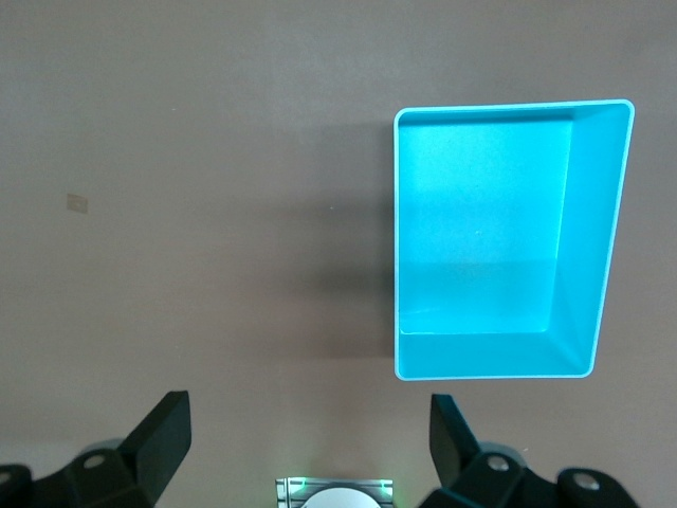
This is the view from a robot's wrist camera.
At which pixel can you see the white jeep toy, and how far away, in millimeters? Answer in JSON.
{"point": null, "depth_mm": null}
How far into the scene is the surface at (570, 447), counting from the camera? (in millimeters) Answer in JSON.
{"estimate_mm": 644}
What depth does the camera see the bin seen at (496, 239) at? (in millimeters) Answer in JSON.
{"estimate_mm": 553}
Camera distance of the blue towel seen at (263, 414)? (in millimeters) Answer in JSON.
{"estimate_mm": null}
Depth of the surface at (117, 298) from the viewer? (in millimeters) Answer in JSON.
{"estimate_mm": 604}
